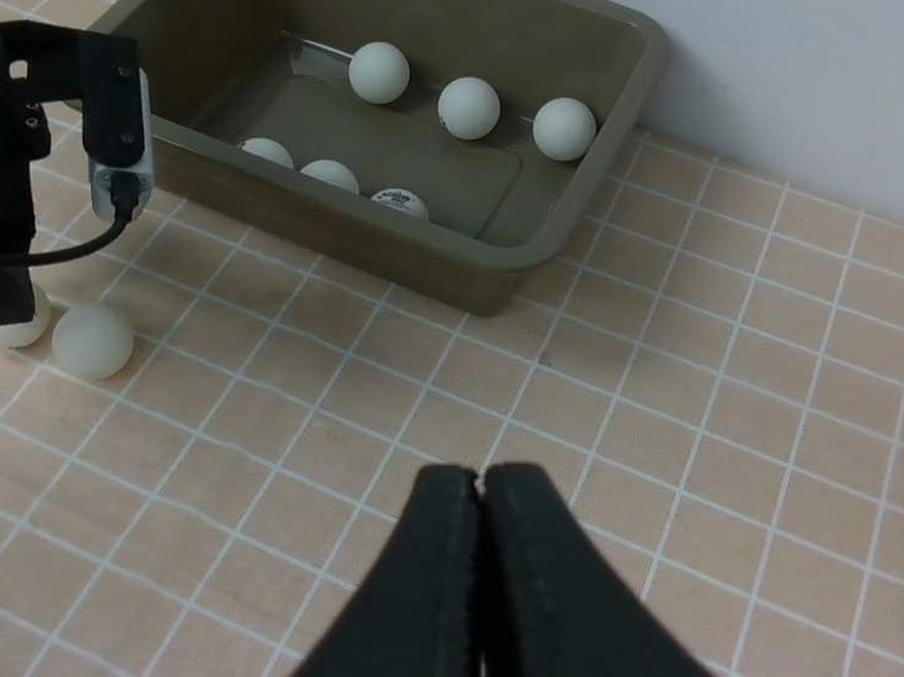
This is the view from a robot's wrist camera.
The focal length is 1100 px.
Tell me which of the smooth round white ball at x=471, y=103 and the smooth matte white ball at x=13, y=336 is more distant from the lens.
smooth round white ball
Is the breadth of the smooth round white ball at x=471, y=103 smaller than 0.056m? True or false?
True.
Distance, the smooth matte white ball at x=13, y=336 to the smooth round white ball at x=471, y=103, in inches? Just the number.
12.0
